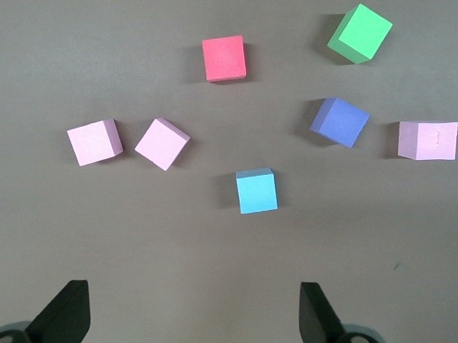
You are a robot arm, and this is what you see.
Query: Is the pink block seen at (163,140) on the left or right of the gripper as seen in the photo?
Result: Left.
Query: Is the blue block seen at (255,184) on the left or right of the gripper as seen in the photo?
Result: Right.
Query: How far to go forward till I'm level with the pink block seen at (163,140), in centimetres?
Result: About 41.1 cm.
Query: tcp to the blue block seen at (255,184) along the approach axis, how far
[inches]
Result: About 16.4 in.
